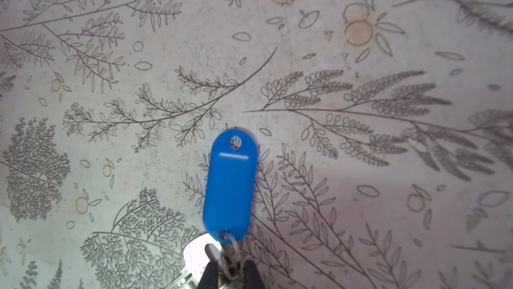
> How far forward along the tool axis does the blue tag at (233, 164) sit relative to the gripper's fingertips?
About 2.4 centimetres along the axis.
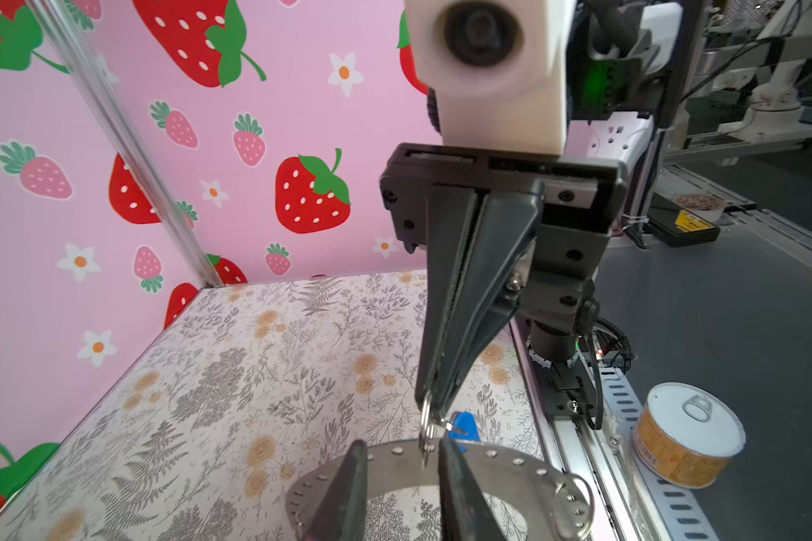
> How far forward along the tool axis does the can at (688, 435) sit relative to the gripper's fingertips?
About 14.0 centimetres along the axis.
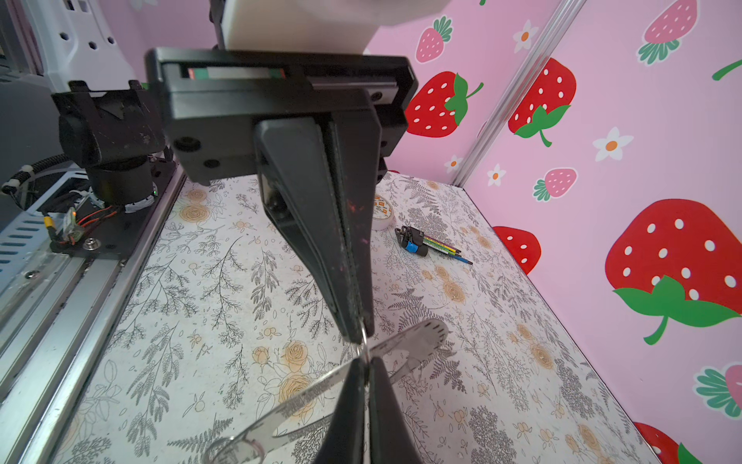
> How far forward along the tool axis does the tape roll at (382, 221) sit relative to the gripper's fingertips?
About 40.5 centimetres along the axis.
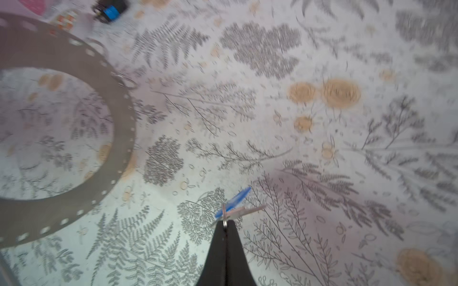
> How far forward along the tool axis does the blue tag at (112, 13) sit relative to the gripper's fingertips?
About 34.2 centimetres along the axis.
